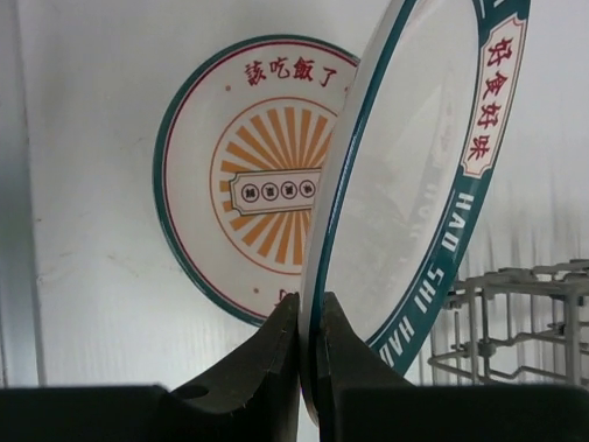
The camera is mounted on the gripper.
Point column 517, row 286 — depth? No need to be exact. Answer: 30 cm
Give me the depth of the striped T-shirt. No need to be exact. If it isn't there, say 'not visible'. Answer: not visible
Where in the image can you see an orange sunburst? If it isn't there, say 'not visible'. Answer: column 245, row 183
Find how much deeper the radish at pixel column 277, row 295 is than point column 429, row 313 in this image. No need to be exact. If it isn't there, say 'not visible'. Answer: not visible
